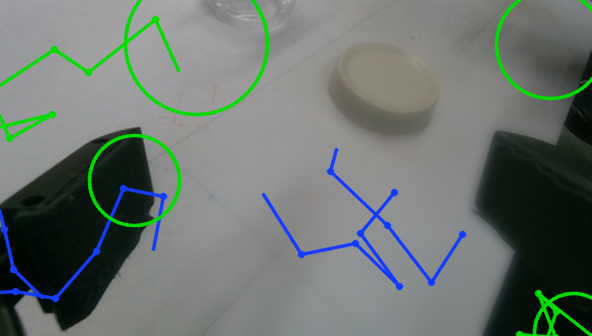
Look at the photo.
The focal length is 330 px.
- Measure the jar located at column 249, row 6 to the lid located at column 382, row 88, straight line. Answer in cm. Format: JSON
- {"answer_cm": 15.2}
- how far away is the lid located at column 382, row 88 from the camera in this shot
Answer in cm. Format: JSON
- {"answer_cm": 23.9}
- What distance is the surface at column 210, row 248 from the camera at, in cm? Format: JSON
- {"answer_cm": 17.0}
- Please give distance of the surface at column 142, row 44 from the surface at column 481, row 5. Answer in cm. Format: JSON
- {"answer_cm": 37.9}
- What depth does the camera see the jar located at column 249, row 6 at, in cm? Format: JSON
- {"answer_cm": 30.2}
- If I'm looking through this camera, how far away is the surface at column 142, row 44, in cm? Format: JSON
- {"answer_cm": 25.0}
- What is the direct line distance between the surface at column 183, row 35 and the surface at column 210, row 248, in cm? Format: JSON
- {"answer_cm": 18.3}
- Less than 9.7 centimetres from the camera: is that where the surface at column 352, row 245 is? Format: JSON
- {"answer": false}
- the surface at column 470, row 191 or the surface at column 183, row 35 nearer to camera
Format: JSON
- {"answer": "surface at column 470, row 191"}
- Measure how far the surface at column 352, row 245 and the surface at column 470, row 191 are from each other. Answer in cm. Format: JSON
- {"answer_cm": 10.0}
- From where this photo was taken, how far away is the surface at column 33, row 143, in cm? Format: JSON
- {"answer_cm": 18.6}
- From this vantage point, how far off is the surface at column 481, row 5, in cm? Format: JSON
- {"answer_cm": 39.1}
